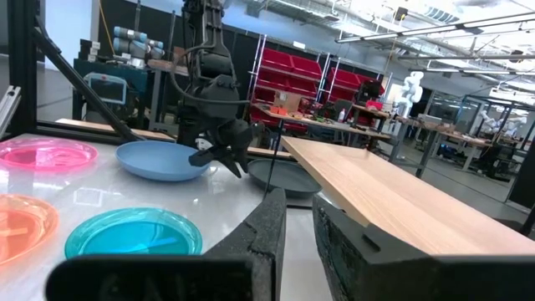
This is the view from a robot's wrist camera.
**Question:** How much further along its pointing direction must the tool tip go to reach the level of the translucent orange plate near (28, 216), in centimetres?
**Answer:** 18.9cm.

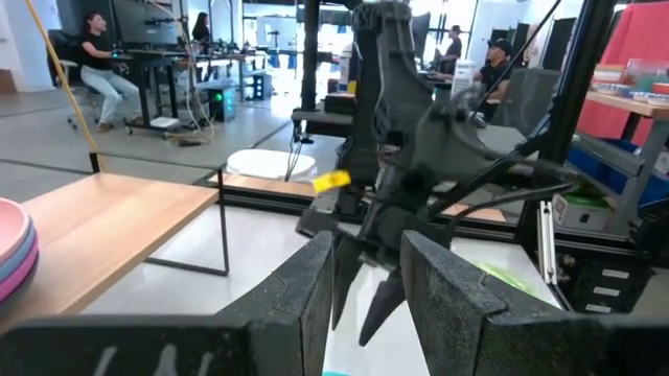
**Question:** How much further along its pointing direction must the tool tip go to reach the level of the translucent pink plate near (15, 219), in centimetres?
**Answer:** 13.9cm.

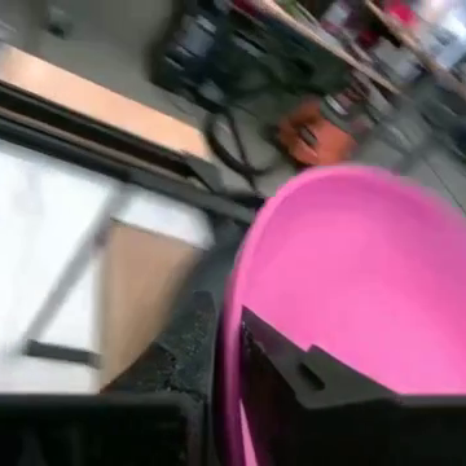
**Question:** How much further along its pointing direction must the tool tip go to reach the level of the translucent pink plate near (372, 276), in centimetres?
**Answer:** 5.4cm.

